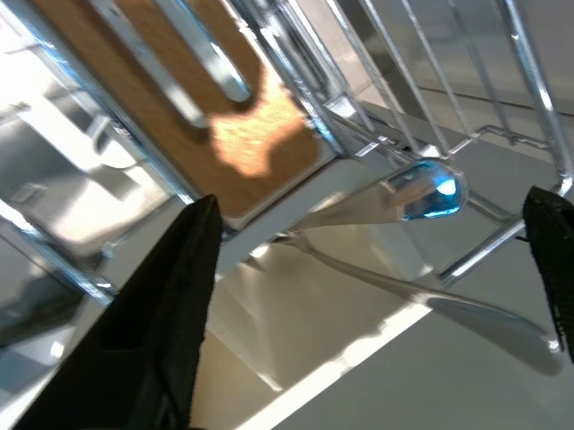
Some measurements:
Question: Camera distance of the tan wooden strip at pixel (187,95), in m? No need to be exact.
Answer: Approx. 0.15 m

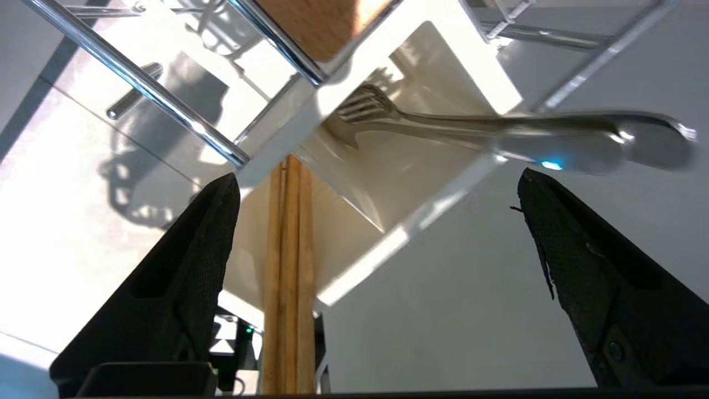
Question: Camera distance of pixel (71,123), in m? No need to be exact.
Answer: Approx. 0.65 m

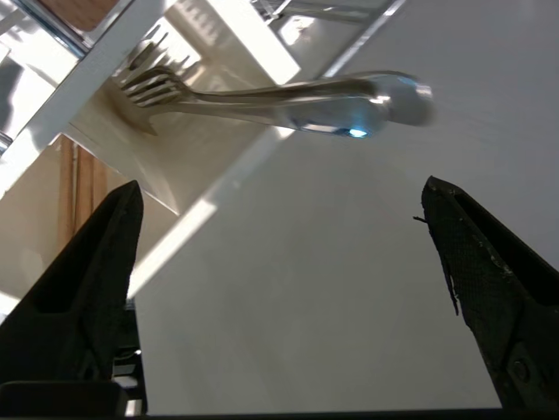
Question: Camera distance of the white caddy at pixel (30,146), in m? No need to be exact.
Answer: Approx. 0.13 m

